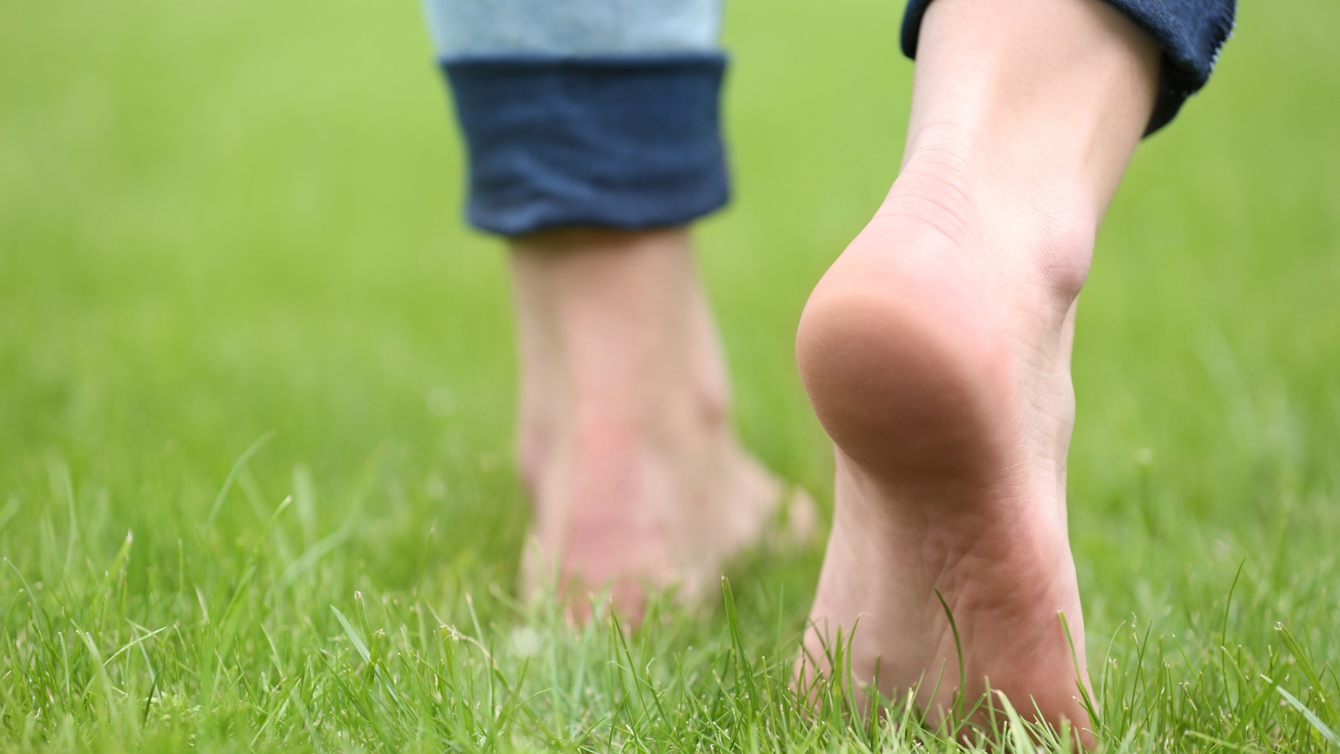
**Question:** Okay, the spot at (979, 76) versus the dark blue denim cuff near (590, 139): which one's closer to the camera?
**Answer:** The spot at (979, 76)

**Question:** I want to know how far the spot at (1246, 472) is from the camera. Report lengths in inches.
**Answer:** 34.7 in

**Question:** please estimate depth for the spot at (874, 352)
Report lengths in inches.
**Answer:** 21.4 in

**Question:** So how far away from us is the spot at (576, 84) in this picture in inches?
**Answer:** 30.3 in

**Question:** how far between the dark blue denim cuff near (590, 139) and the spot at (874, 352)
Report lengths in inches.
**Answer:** 10.8 in

